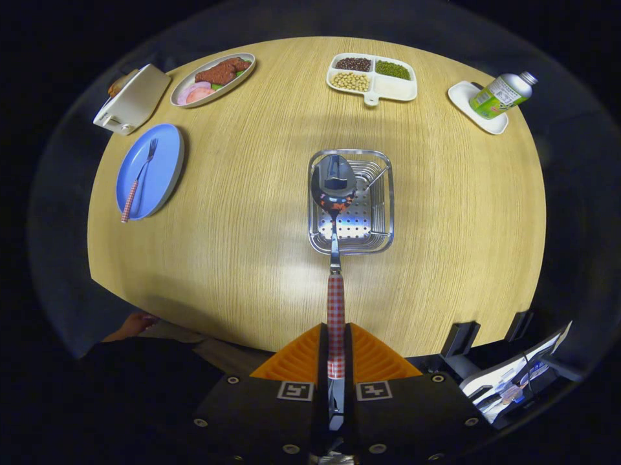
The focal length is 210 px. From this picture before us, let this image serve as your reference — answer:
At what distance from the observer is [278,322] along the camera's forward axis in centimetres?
30.4

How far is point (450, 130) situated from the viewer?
0.810 feet

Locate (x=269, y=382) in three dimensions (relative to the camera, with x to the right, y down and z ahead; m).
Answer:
(-0.020, 0.069, 0.064)

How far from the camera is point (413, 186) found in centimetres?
26.4

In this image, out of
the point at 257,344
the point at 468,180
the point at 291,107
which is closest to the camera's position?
the point at 468,180

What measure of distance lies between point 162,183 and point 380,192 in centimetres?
36.4

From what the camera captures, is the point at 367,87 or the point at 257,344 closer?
the point at 367,87

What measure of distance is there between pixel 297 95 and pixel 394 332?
0.47m

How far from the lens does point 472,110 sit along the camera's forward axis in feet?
0.79

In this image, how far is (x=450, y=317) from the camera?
0.27 metres

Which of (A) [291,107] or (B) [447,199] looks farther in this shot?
(A) [291,107]

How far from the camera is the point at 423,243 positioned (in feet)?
0.88

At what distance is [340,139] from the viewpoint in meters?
0.27

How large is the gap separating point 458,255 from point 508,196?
16.1 cm

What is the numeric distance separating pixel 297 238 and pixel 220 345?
0.26m

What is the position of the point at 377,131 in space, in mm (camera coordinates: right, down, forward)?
(92, -171, 266)

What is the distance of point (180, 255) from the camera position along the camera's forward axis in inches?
12.48

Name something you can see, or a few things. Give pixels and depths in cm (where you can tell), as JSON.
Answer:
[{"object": "bottle", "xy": [503, 95]}, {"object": "wire holder", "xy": [350, 201]}, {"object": "small white dish", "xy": [464, 103], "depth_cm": 24.0}, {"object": "desk", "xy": [254, 245], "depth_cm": 29.9}, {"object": "white box", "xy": [131, 100]}, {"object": "blue plate", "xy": [163, 168], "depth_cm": 30.5}]
